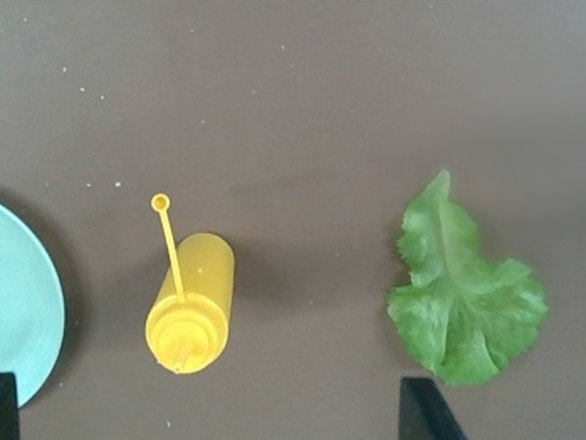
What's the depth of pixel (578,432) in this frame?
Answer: 0.563 m
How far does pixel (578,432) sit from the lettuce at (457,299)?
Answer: 0.162 m
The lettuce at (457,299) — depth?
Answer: 0.517 m
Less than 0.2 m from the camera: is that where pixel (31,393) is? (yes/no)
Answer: No
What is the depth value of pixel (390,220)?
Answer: 0.511 m
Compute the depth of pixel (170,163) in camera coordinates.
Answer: 0.492 m
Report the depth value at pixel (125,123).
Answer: 0.483 m
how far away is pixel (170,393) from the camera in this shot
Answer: 0.537 m
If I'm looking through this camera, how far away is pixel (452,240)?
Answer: 0.504 m
